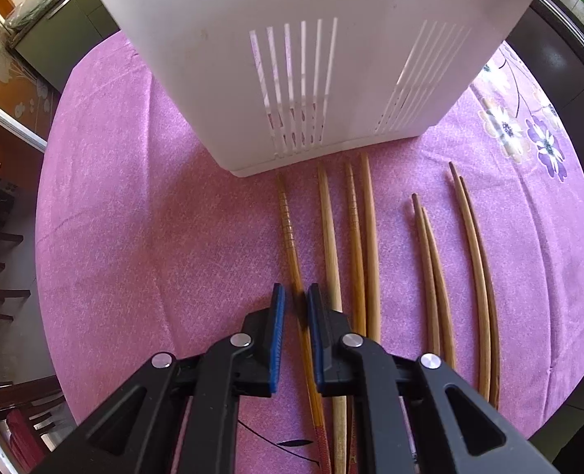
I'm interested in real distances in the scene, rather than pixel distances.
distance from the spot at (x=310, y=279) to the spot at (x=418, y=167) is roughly 4 in
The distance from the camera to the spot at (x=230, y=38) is 2 in.
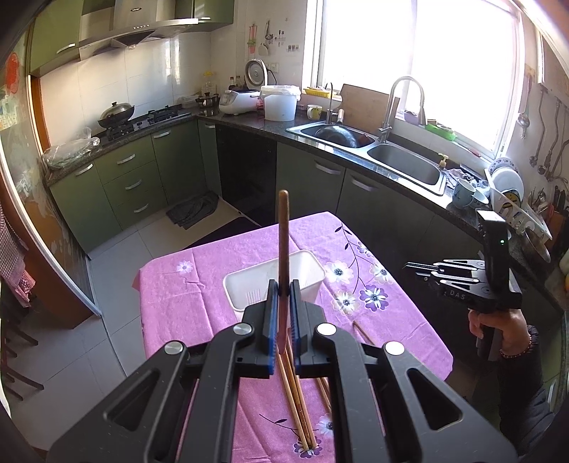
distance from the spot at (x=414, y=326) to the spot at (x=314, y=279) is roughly 12 in
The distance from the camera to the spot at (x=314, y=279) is 13 in.
